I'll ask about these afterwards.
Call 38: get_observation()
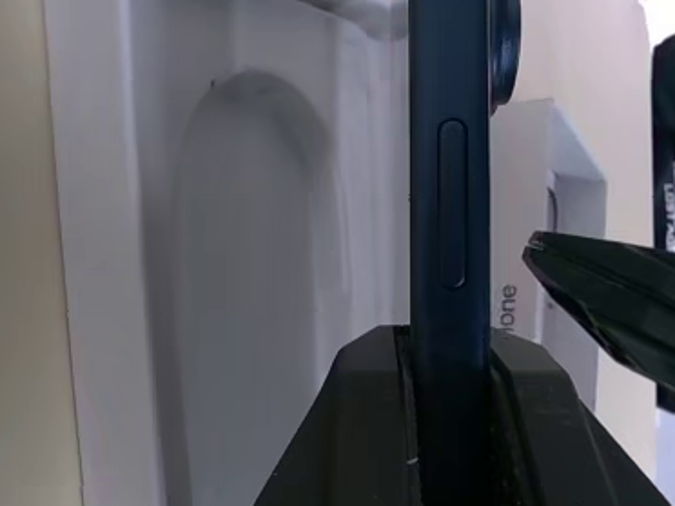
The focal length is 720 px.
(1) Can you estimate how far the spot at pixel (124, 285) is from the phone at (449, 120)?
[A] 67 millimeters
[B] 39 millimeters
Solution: [A] 67 millimeters
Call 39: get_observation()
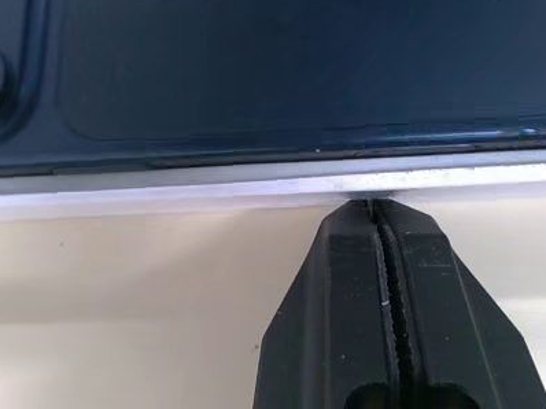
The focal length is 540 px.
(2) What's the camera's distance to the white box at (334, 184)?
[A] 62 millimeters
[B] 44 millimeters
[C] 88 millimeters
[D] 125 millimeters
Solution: [C] 88 millimeters
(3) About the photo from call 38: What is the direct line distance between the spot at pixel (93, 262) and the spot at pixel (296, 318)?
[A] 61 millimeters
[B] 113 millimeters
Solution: [A] 61 millimeters
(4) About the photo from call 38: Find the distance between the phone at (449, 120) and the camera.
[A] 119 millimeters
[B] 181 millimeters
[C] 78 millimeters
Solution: [C] 78 millimeters
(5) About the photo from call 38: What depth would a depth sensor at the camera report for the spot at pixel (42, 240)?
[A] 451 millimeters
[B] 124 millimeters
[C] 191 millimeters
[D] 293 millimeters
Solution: [B] 124 millimeters
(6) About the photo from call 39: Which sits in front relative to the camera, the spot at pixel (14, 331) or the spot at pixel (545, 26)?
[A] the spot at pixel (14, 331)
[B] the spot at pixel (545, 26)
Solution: [B] the spot at pixel (545, 26)
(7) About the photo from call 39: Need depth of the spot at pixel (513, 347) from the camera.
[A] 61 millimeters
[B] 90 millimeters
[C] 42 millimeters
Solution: [A] 61 millimeters
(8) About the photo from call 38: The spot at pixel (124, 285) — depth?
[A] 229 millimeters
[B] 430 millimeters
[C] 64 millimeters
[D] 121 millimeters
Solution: [D] 121 millimeters
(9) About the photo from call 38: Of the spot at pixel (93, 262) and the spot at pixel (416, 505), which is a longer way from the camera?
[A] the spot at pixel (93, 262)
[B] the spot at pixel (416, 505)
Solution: [A] the spot at pixel (93, 262)
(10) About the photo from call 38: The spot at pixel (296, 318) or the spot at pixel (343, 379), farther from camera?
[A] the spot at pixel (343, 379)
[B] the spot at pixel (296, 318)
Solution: [B] the spot at pixel (296, 318)
